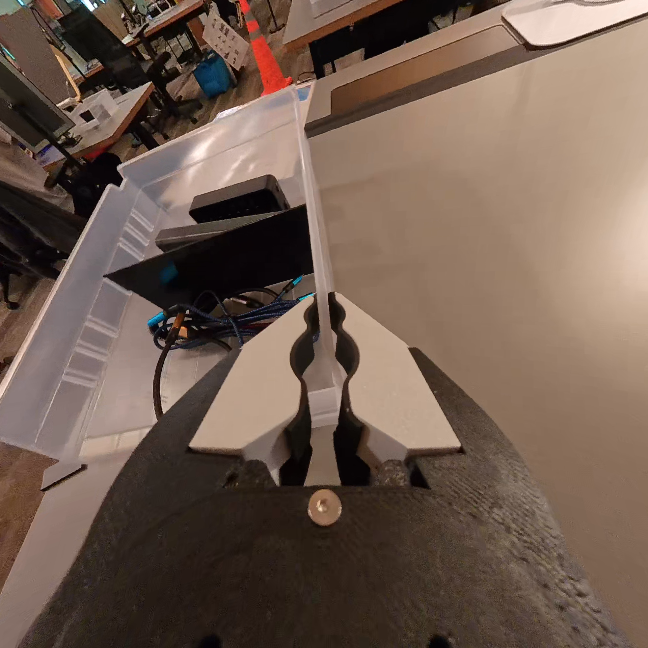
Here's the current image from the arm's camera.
Q1. Which has the larger depth value, the point at (459, 185) or the point at (110, 59)?
A1. The point at (110, 59)

Q2. How far away from the viewer does the orange cone at (266, 59) sit?
A2. 261.5 cm

Q3. Say the depth of the point at (108, 438).
A3. 21.9 cm

Q4. Depth difference? the point at (345, 37) vs. the point at (437, 360).
A4. 108.7 cm

Q5. Estimate the distance between the camera and the point at (70, 176).
A5. 158.0 cm

